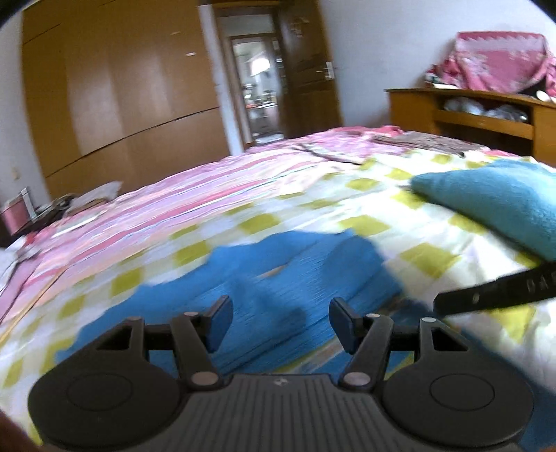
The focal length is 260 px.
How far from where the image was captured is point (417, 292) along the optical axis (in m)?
0.212

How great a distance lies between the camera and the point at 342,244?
290 mm

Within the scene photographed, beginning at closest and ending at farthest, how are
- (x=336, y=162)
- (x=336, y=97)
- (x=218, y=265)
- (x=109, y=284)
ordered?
(x=218, y=265) < (x=109, y=284) < (x=336, y=162) < (x=336, y=97)

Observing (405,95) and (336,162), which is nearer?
(336,162)

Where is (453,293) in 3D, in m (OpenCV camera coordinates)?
(0.119, 0.035, 0.147)

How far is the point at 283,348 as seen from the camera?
18.5 centimetres

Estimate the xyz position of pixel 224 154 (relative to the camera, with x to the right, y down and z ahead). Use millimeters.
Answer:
(-487, -758, 2143)

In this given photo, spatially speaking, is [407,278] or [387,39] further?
[387,39]

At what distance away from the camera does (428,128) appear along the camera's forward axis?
1.245 meters

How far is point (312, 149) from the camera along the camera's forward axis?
84.5 centimetres

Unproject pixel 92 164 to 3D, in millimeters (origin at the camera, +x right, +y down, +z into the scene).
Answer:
(-1501, -616, 1614)

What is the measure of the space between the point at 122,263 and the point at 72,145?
6.282 feet

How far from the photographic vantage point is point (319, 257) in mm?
274

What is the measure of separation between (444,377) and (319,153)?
2.591 ft

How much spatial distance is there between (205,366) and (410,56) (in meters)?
2.250

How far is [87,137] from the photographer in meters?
1.506

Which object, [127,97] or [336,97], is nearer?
[127,97]

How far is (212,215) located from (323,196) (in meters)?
0.212

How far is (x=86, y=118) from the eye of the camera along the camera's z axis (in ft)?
4.731

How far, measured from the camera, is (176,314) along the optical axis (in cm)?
24.1

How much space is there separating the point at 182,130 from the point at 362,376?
7.245ft

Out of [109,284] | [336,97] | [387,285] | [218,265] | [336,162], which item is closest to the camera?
[387,285]

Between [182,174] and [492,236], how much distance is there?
1070mm
